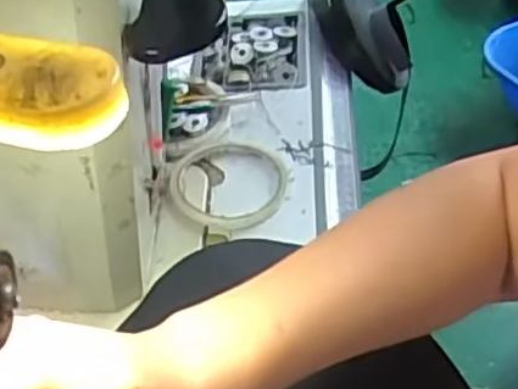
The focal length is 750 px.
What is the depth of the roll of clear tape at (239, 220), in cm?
57.6
